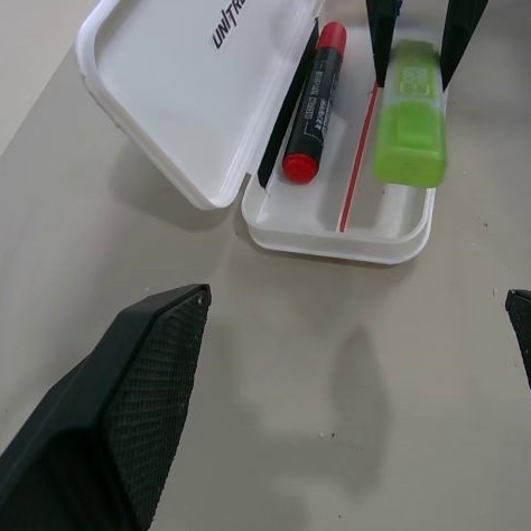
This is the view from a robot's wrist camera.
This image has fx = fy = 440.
<question>Is the green highlighter seen at <411, 154>'s width under 4.7 centimeters?
1: No
2: Yes</question>
<answer>2: Yes</answer>
<question>Work out how far the green highlighter seen at <411, 154> is from the camera's viewpoint.
1: 25.4 centimeters
2: 14.2 centimeters</question>
<answer>2: 14.2 centimeters</answer>
